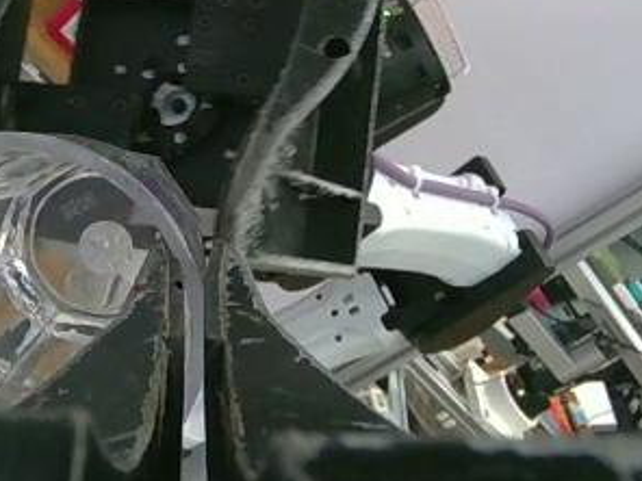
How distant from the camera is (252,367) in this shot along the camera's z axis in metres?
0.095

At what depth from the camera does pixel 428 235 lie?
1.689 ft

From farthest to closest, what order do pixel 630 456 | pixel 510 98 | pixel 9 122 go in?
pixel 510 98, pixel 9 122, pixel 630 456

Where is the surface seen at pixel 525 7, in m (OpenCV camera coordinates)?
(0.193, -0.222, 0.819)

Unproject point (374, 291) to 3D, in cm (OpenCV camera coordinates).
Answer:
(3.7, 3.6, 64.5)

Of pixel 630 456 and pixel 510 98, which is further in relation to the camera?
pixel 510 98

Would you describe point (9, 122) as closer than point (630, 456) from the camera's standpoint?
No

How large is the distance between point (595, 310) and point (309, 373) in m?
1.073

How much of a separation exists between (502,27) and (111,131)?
635mm

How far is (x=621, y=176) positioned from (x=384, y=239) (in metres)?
0.498

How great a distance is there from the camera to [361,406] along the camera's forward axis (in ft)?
0.265

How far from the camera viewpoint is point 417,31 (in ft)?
1.103

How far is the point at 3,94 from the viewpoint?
254 mm

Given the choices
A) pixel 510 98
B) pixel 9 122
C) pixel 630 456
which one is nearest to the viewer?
pixel 630 456

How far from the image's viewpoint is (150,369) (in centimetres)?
9.6

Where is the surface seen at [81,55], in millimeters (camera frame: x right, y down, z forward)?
(-83, -64, 283)

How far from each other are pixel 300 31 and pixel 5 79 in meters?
0.096

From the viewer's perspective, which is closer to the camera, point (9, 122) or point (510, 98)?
point (9, 122)

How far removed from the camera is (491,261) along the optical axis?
0.575m

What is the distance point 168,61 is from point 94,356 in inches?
7.98

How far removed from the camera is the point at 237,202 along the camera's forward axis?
18.7cm

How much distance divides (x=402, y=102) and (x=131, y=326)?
10.29 inches

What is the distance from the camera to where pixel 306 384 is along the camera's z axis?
8.8 centimetres
